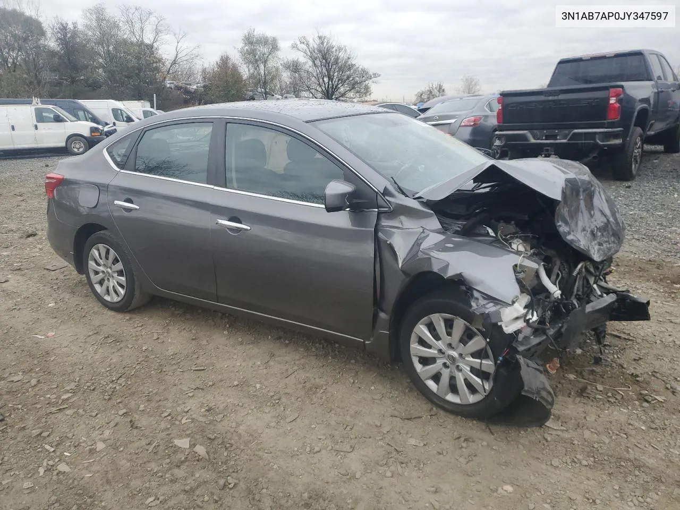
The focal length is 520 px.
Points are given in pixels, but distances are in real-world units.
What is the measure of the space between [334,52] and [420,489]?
3963cm

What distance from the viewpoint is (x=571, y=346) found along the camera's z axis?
2930mm

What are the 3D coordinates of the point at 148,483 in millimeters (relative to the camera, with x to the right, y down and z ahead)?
(-950, 1132, 2596)

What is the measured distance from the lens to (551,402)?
8.68 feet

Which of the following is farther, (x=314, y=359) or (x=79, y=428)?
(x=314, y=359)

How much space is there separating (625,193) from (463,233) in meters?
6.22

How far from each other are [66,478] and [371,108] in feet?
10.4

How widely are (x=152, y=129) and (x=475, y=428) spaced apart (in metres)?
3.25

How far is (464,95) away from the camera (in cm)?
1273

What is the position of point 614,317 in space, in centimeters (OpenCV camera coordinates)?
(175, 40, 333)

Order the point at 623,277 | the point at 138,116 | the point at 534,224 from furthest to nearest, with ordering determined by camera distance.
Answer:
the point at 138,116, the point at 623,277, the point at 534,224

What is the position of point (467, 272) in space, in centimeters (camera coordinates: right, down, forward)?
(65, 9, 267)

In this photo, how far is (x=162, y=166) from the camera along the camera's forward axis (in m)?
4.02

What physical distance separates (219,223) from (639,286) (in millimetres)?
3658

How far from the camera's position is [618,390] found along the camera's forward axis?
123 inches

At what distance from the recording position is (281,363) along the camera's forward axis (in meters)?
3.62

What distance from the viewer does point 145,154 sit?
4.14 metres

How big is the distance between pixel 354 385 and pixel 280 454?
2.41ft

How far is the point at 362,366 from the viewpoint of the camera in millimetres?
3537

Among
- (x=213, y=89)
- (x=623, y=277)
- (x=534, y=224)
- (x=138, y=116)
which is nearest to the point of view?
(x=534, y=224)

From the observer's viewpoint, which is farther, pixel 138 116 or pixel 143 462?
pixel 138 116

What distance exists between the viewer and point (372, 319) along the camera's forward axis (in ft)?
10.2

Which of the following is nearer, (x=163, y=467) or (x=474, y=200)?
(x=163, y=467)
